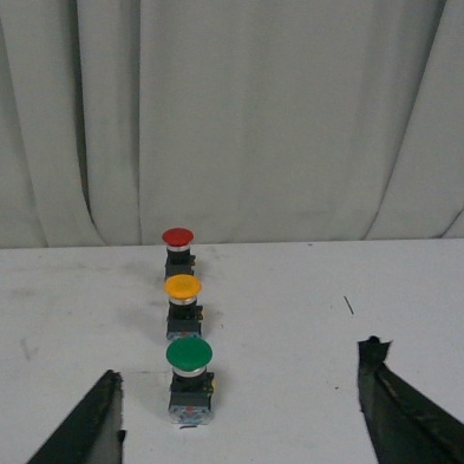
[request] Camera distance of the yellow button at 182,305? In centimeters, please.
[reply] 47.3 centimetres
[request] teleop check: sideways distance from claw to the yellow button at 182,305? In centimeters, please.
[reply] 0.9 centimetres to the left
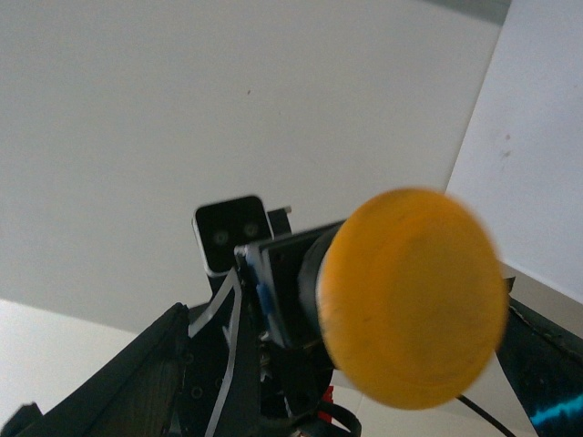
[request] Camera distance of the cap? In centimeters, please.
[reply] 6.4 centimetres
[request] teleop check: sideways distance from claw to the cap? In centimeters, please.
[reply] 1.4 centimetres to the right
